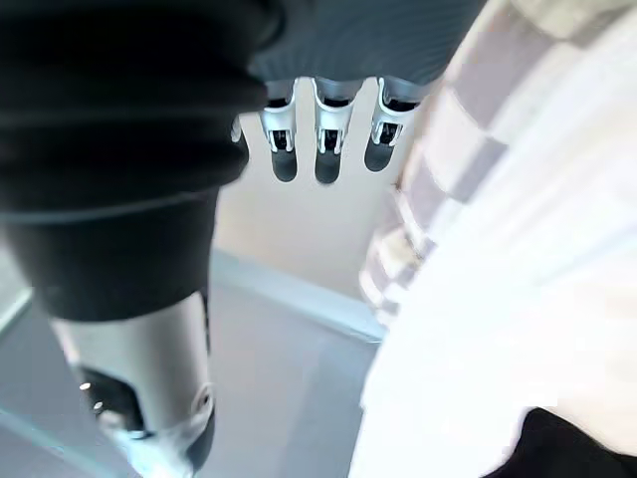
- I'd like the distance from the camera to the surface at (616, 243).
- 0.180 m
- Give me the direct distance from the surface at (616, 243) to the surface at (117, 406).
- 0.260 m
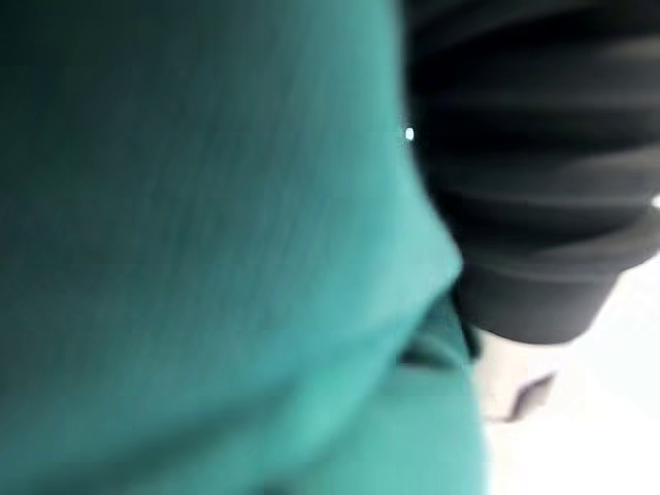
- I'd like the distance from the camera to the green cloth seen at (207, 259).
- 0.065 m
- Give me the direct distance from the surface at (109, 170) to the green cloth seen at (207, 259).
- 0.023 m
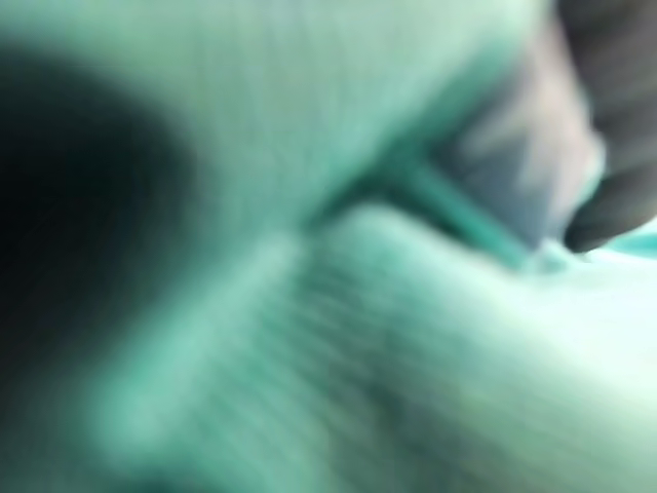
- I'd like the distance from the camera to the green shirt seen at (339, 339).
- 0.053 m
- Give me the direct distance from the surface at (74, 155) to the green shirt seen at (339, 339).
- 0.047 m
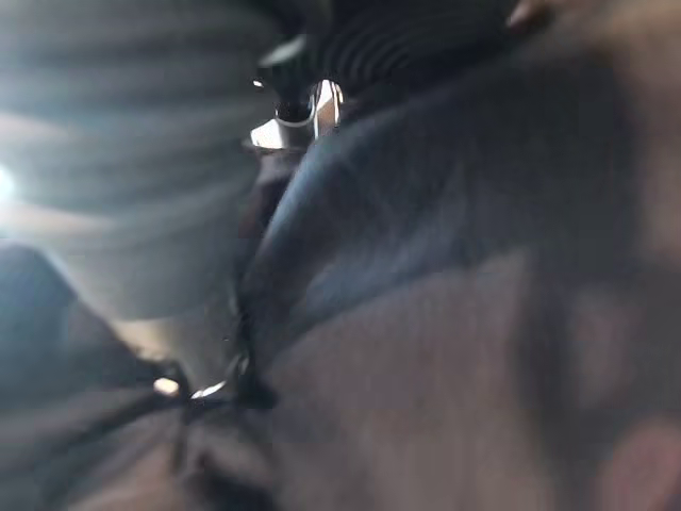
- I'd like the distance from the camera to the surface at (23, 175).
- 0.049 m
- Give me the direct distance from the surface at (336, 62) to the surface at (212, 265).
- 0.061 m
